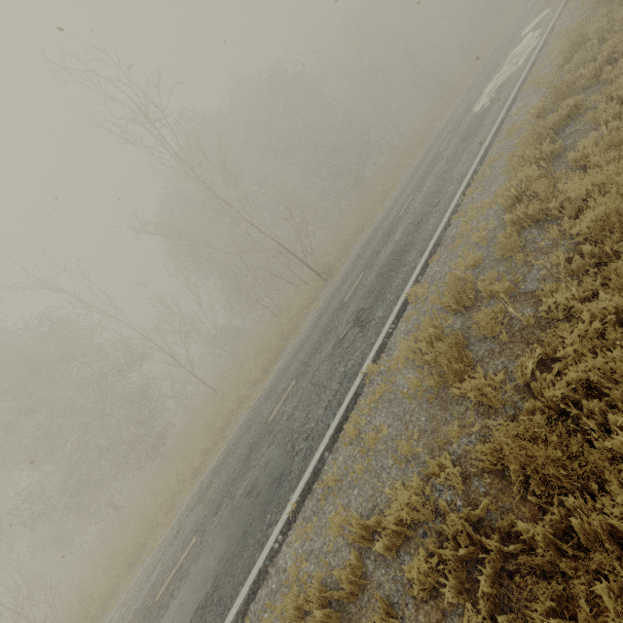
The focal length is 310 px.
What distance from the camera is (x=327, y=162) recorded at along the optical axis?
2930cm

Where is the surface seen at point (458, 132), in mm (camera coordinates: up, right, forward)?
(8557, 7065, 14922)

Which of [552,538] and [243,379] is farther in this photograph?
[243,379]

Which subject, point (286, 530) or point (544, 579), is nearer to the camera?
point (544, 579)

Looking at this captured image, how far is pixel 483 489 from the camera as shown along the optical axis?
356 cm

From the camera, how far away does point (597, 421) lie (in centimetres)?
308

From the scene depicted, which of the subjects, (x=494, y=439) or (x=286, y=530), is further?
(x=286, y=530)

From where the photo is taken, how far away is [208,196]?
1842cm

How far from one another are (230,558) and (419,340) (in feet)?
19.3

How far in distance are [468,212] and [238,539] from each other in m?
9.68

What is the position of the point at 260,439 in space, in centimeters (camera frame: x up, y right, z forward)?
(-383, -153, 932)

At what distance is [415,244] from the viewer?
32.3 ft

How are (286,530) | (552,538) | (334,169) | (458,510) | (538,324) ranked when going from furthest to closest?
(334,169)
(286,530)
(538,324)
(458,510)
(552,538)

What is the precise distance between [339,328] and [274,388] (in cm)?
356

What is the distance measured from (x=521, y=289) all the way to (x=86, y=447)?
884 inches

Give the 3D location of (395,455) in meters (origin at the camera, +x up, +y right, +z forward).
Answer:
(-2.27, 1.33, 4.93)

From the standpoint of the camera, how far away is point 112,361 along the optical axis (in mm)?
23922

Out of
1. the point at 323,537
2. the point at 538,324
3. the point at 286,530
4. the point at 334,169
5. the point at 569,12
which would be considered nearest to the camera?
the point at 538,324

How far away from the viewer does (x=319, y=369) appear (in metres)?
9.23

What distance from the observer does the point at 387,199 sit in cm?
1988

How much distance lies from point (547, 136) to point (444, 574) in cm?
913

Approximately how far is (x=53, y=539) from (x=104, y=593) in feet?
48.0

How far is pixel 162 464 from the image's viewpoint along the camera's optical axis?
20.9m
